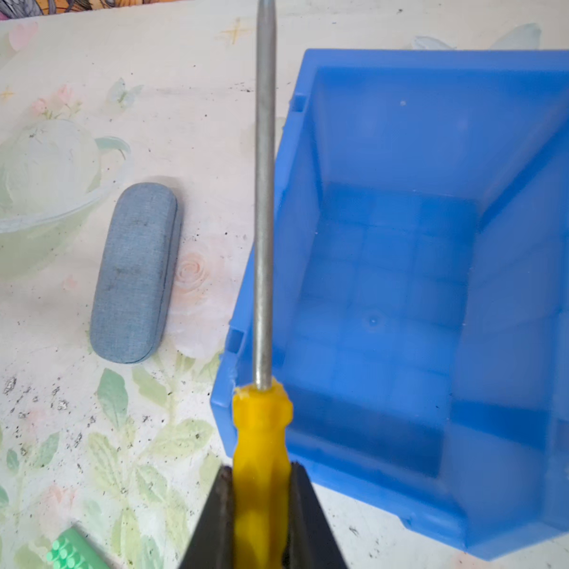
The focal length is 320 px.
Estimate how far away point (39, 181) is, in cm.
38.0
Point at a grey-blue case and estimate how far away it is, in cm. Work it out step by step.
Pixel: (142, 238)
Edges: (119, 363), (153, 183)
Apparent span = sqrt((153 - 119)^2 + (363 - 183)^2) = 183 px
Actual span ≈ 15.6 cm
Depth = focal length * actual span / apparent span = 320 * 15.6 / 183 = 27.3 cm
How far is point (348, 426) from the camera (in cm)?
24.3
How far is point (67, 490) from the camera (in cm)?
28.7
